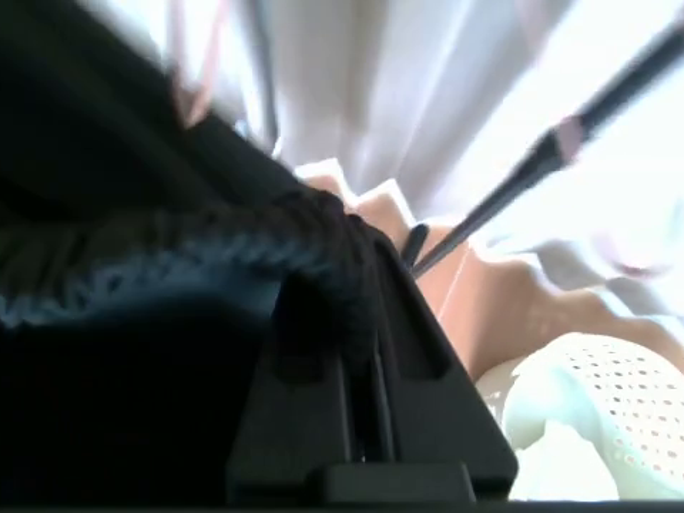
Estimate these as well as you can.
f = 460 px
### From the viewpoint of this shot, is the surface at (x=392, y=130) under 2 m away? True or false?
true

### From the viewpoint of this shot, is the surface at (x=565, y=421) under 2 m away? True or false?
true

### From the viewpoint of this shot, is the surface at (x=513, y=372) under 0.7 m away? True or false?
false

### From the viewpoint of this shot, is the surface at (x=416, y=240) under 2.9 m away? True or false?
true

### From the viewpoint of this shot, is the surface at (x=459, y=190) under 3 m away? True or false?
true

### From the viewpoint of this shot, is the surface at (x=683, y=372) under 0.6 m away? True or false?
false

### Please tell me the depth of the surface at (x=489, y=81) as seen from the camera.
0.694 m

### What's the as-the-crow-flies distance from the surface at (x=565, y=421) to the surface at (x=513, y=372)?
0.348 m

